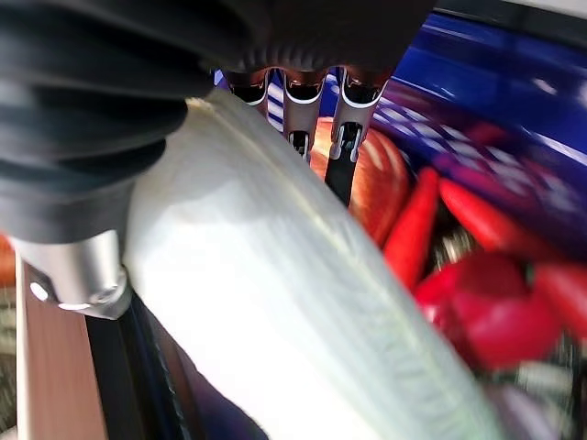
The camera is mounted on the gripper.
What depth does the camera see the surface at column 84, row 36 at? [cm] I'd estimate 4.3 centimetres.
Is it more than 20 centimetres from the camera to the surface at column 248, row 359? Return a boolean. false
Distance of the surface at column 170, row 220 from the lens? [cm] Its depth is about 7.7 centimetres.
